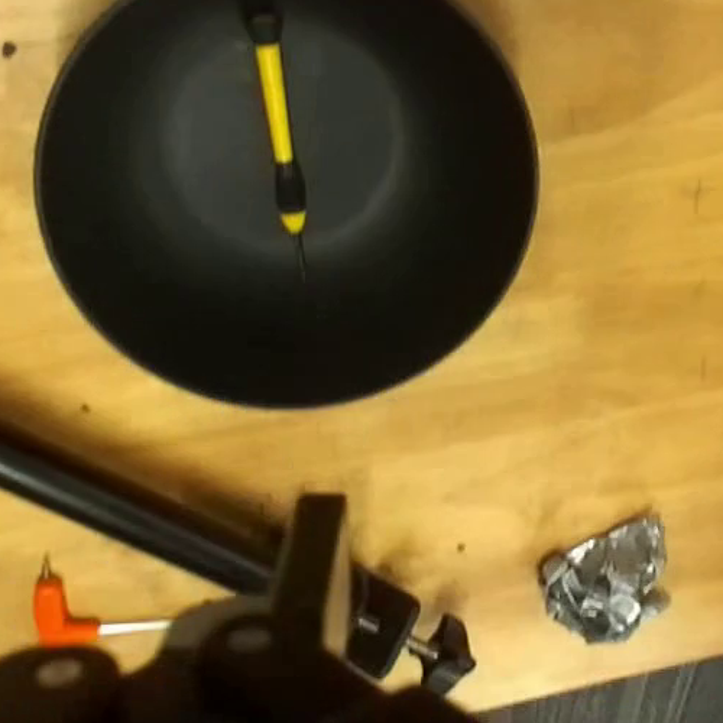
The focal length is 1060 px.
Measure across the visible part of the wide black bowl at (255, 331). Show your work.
Actual span ~ 16.6 cm
Opposite edges: (46, 237), (529, 116)
Span in pixels = sqrt((529 - 46)**2 + (237 - 116)**2) = 498 px
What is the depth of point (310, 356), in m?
0.421
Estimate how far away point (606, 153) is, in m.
0.449
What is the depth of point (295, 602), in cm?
12.1
